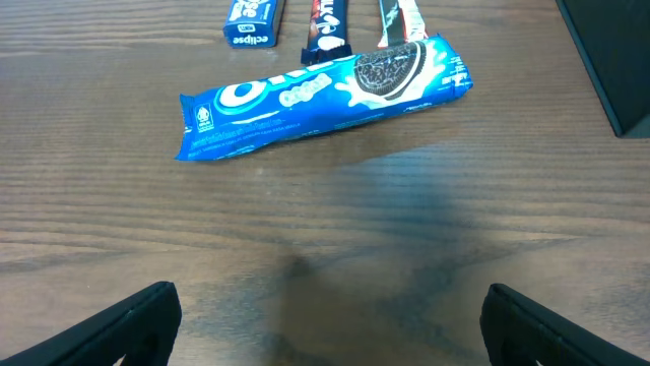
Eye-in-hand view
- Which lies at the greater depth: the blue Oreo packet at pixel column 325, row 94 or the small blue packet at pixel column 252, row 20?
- The small blue packet
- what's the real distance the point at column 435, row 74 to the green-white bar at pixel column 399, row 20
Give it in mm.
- Approx. 83 mm
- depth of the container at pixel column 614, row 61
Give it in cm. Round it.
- Approx. 20 cm
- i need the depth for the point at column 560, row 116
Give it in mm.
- Approx. 218 mm
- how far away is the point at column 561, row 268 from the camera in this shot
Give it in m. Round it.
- Approx. 0.17 m
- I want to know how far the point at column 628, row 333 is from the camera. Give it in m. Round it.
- Approx. 0.16 m
